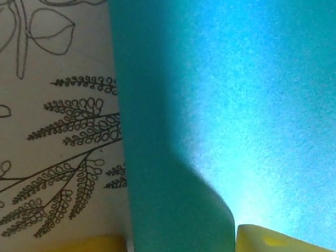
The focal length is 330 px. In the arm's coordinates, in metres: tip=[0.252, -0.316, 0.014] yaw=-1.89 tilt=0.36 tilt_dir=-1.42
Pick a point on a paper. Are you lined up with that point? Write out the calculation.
Paper: pixel (261, 70)
Spot straight below the gripper: (177, 242)
Offset right in the picture ≈ 0.022 m
Offset up in the picture ≈ 0.048 m
Picture right, in the arm's axes = (cos(yaw), sin(yaw)) = (cos(-1.89), sin(-1.89)) = (-0.314, -0.949)
Picture up, in the arm's axes = (-sin(yaw), cos(yaw)) = (0.949, -0.314)
Move = offset right * picture right + offset up * picture up = 0.022 * (-0.314, -0.949) + 0.048 * (0.949, -0.314) = (0.039, -0.036) m
Target = tip + move = (0.252, -0.316) + (0.039, -0.036) = (0.291, -0.352) m
Length of the move = sqrt(0.039^2 + (-0.036)^2) = 0.053 m
Lined up (within 0.02 m)? 0.053 >= 0.02, so no
